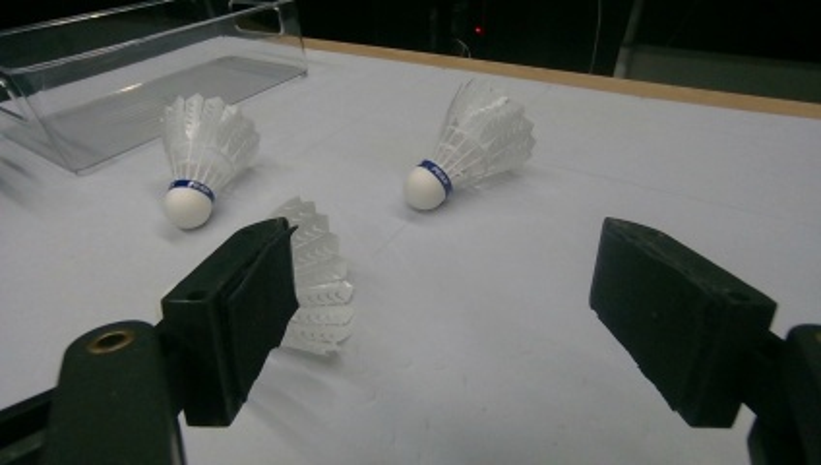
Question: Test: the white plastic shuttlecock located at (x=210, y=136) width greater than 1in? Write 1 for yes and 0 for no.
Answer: 1

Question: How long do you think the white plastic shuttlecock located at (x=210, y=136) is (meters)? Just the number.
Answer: 0.075

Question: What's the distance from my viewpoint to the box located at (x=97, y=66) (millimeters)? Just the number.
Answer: 293

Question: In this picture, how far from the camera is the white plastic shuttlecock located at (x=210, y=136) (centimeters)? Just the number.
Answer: 26.1

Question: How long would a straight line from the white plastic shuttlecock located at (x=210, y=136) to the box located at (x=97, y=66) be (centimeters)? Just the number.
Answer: 11.5

